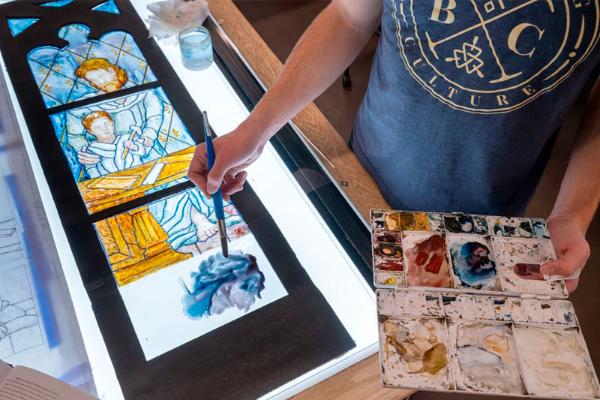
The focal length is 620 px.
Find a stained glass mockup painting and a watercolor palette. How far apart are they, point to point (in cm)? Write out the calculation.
Stained glass mockup painting: at (184, 269), depth ≈ 88.8 cm
Watercolor palette: at (462, 253), depth ≈ 77.0 cm
Gap in the image plane ≈ 37.1 cm
Depth gap = 88.8 - 77.0 = 11.8 cm
Total distance = √(gap in the image plane² + depth gap²) = √(37.1² + 11.8²) = 38.9 cm
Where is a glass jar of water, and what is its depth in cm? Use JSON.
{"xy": [196, 47], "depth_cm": 110.2}
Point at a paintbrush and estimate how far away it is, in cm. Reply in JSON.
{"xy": [218, 192], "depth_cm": 89.6}
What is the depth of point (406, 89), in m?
0.86
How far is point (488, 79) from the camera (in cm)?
79.2
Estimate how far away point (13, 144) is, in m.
1.02
